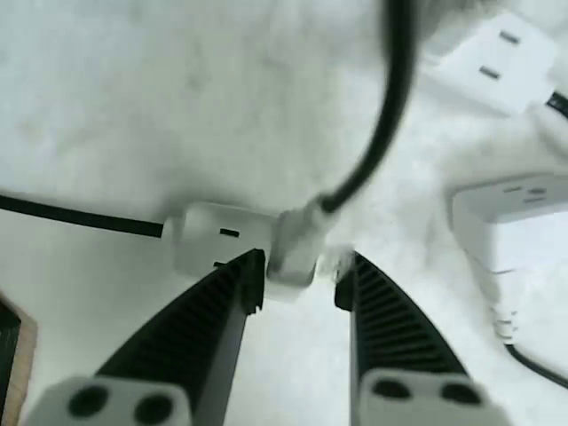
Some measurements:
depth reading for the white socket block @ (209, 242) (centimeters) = 14.7
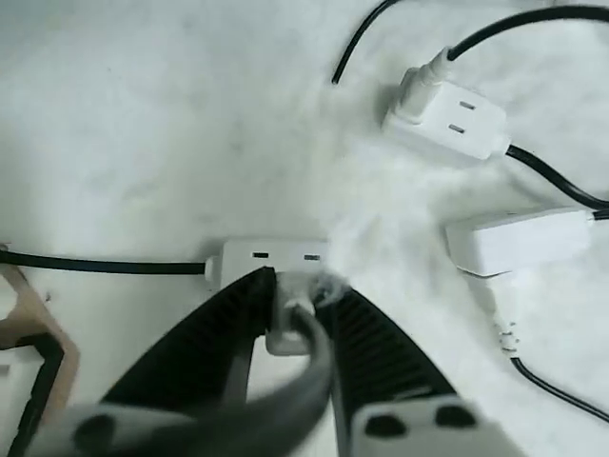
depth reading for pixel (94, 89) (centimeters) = 21.6
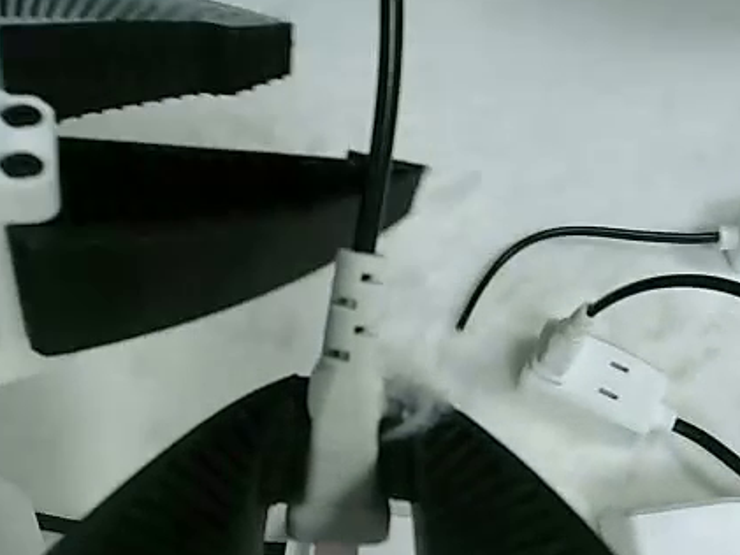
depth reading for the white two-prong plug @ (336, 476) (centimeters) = 12.1
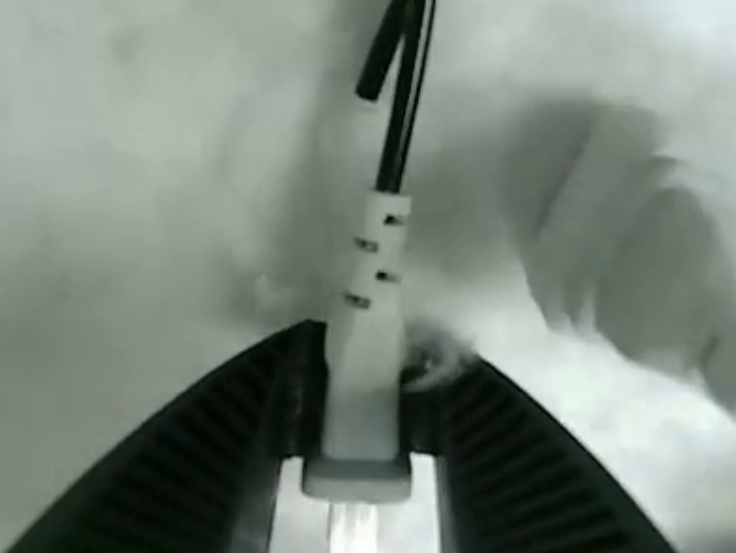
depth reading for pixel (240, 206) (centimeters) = 12.0
